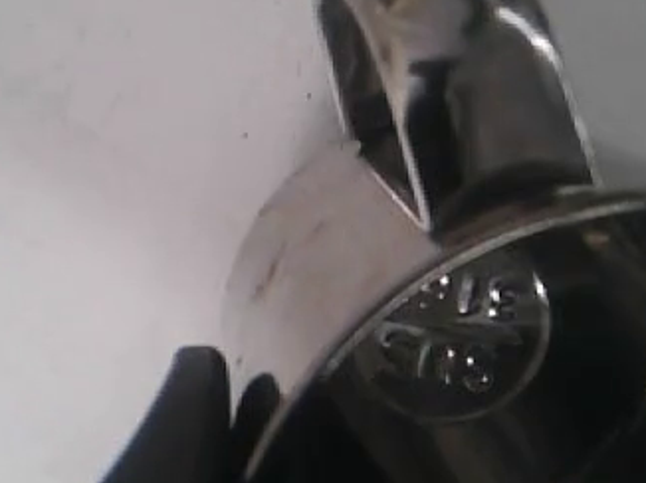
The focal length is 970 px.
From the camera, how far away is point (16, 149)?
0.156 metres

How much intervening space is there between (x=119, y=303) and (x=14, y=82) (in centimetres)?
4.3

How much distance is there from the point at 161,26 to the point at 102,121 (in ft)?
0.062

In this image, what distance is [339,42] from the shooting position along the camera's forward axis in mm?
164

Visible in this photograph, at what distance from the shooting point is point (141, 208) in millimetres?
166

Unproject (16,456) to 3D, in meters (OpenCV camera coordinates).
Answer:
(-0.054, 0.038, 0.172)

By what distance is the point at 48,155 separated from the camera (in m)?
0.158

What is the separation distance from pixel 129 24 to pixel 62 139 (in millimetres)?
22

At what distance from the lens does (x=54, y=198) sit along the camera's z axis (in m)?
0.161

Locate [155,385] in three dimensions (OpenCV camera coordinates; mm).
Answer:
(-30, 26, 176)

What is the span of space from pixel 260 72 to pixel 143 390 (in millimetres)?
61

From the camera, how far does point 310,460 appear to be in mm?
91

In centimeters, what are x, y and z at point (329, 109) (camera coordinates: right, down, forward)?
(0.1, -2.3, 17.2)

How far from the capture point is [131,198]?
0.165m

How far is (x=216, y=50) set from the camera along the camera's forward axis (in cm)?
16.3

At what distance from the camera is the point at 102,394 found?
0.174 m
